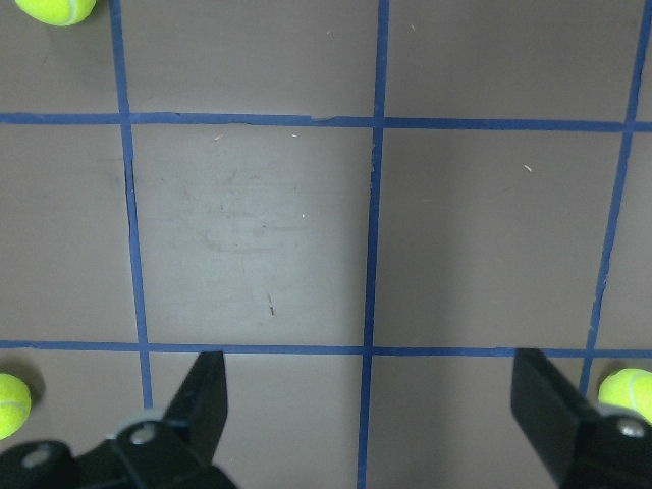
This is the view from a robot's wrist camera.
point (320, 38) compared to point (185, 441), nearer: point (185, 441)
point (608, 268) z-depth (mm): 491
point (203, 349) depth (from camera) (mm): 510
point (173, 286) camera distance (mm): 491
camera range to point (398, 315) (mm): 502
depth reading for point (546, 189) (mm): 469
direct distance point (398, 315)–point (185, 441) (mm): 408
